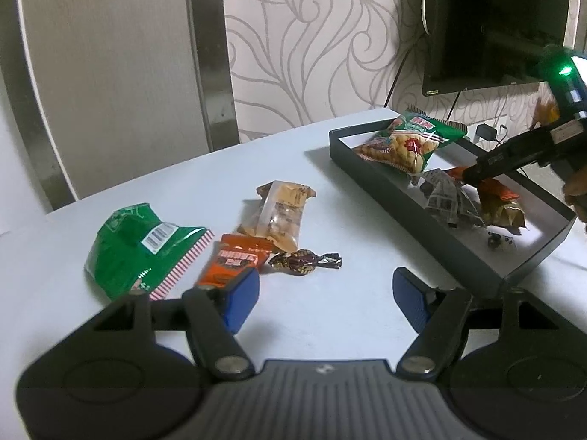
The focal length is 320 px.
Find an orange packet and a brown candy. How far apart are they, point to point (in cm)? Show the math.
Orange packet: at (231, 262), depth ≈ 26.4 cm
Brown candy: at (304, 261), depth ≈ 27.6 cm
Difference in the image plane ≈ 6.3 cm
Depth difference = 27.6 - 26.4 = 1.2 cm
Straight-line distance = √(difference in the image plane² + depth difference²) = √(6.3² + 1.2²) = 6.4 cm
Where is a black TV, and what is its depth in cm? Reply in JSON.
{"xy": [497, 15], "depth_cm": 68.1}
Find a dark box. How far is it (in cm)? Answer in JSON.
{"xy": [364, 179], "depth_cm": 37.7}
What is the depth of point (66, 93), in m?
0.35
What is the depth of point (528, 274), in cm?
27.0
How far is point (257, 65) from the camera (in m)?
0.55
